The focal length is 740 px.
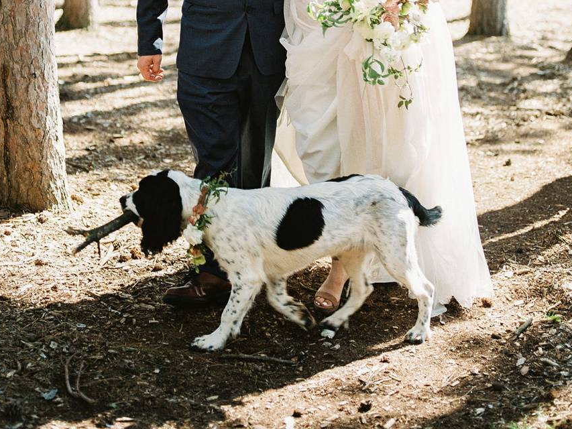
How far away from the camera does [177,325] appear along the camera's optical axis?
4.61 metres

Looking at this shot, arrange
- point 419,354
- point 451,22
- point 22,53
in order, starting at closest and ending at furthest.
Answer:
point 419,354 → point 22,53 → point 451,22

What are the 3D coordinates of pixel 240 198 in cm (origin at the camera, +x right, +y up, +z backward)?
(-26, 9, -422)

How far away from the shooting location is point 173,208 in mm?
4079

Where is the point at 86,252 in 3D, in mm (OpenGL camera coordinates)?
(-1470, -280, -5483)

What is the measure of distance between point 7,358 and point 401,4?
2.94m

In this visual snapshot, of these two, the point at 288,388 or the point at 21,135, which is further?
the point at 21,135

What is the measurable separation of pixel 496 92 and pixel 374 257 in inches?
262

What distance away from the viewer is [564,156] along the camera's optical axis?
26.4ft

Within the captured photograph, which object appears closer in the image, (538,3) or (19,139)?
(19,139)

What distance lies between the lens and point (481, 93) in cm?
1064

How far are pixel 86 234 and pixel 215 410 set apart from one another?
4.20ft

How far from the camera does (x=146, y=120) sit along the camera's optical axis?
8.96 meters

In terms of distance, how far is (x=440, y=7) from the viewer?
15.4 ft

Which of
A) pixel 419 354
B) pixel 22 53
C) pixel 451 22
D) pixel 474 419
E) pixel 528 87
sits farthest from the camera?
pixel 451 22

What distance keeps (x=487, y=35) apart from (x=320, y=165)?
10365mm

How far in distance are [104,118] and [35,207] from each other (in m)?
3.14

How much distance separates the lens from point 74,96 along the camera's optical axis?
31.2 feet

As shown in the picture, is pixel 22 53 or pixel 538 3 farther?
pixel 538 3

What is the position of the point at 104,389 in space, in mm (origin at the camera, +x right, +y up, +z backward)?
(-928, -899, -3809)

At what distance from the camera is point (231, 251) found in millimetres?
4178

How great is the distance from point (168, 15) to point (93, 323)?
11834mm

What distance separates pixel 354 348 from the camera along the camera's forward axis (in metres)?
4.41
